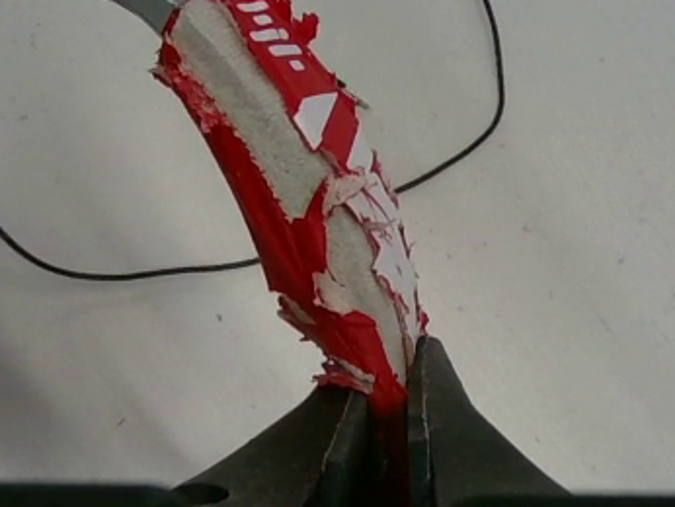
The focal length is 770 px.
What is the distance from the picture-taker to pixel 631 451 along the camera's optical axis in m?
0.330

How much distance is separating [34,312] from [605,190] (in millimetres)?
254

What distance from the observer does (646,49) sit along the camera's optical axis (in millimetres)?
360

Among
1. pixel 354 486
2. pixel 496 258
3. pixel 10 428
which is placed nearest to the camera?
pixel 354 486

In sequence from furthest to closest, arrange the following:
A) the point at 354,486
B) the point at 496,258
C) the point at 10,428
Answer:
the point at 496,258 → the point at 10,428 → the point at 354,486

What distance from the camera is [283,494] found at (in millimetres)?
76

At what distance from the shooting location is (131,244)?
329mm

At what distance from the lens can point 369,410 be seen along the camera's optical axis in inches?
4.43

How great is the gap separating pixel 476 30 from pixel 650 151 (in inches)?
3.97

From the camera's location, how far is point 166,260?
0.329 m

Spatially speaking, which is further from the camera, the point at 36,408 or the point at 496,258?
the point at 496,258

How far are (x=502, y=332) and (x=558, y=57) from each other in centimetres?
13.4

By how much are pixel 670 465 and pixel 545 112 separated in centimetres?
17.3

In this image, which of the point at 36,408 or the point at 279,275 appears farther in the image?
the point at 36,408

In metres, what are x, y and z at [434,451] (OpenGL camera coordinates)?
(0.011, -0.023, -0.088)

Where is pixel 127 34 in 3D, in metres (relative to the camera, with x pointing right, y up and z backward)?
(-0.089, 0.094, -0.342)

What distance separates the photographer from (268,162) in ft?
0.356

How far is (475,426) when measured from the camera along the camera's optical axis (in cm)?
9.7

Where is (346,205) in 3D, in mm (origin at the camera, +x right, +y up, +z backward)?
(1, 7, -109)

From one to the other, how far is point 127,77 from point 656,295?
25.5cm

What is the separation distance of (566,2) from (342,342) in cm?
30.4

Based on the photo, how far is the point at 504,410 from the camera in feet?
1.080
